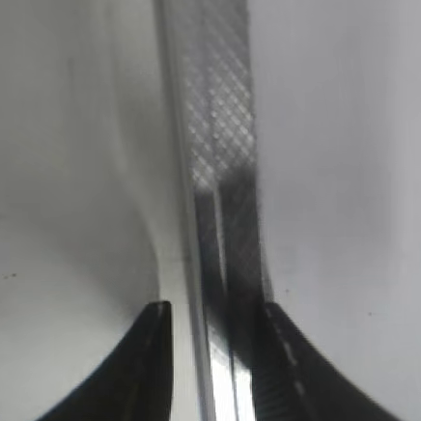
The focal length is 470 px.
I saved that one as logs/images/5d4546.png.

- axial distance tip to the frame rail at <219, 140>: 7mm.
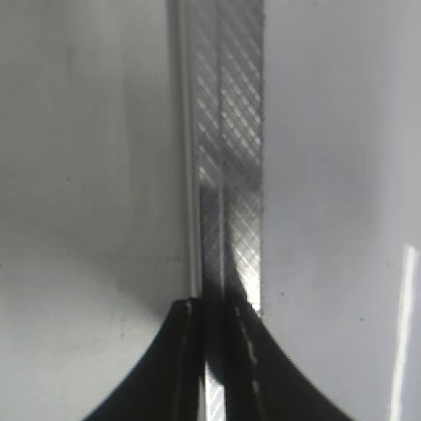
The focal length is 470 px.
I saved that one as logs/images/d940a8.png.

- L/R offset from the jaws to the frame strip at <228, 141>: 5mm right.
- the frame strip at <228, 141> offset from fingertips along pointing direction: 7mm.
